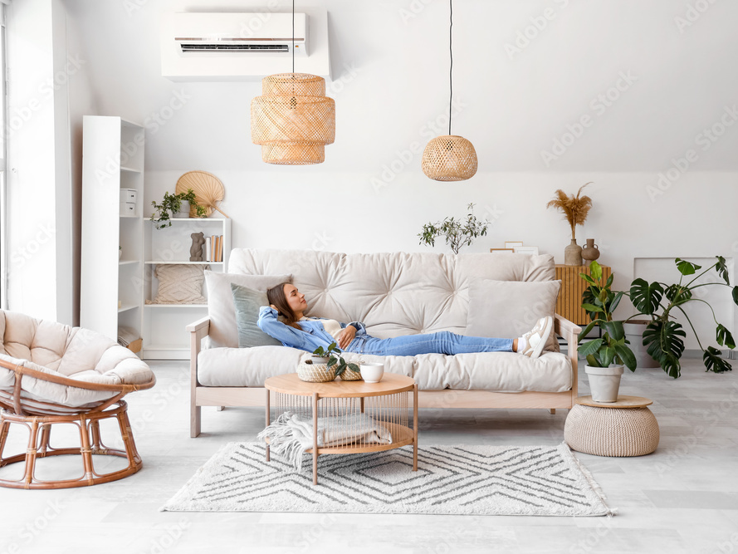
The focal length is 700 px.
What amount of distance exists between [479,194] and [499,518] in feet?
12.9

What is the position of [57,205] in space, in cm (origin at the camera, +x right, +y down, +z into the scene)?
(-214, -49, 482)

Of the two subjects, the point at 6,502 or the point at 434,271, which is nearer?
the point at 6,502

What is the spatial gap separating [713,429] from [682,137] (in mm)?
2916

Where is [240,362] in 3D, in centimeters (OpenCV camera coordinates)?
(-64, 43, 351)

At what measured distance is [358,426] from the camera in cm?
297

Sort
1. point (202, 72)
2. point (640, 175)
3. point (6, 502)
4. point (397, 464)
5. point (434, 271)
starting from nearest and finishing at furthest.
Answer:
point (6, 502) < point (397, 464) < point (434, 271) < point (202, 72) < point (640, 175)

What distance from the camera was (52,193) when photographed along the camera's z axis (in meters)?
4.76

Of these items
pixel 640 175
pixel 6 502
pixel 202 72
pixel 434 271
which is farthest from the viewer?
pixel 640 175

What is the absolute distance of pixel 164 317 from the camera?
6168mm

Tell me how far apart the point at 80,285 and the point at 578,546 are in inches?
165

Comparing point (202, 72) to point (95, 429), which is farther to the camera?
point (202, 72)

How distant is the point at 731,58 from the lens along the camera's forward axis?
5.25 metres

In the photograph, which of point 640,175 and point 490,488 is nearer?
point 490,488

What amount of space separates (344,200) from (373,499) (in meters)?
3.76

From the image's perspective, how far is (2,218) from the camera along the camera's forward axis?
15.3ft

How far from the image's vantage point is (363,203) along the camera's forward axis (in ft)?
20.1

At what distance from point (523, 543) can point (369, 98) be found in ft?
13.0

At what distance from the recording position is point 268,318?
368 centimetres

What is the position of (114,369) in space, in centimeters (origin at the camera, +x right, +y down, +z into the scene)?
(-110, 40, 304)

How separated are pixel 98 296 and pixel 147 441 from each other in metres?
2.08

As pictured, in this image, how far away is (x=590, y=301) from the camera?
5.70 meters

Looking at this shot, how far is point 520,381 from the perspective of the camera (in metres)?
3.47
